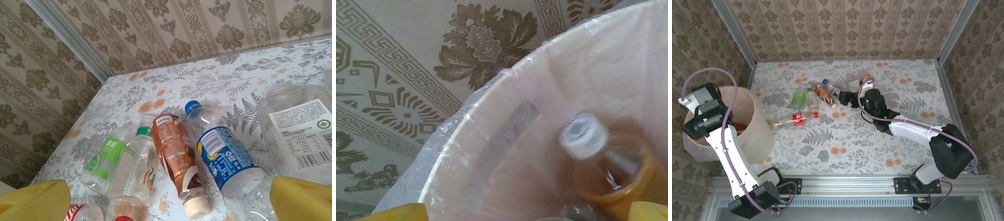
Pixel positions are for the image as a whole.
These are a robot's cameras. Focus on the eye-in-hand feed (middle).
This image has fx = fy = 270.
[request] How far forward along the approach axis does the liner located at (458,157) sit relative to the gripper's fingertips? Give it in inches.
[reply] 1.7 in
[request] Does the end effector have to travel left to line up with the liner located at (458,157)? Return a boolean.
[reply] True
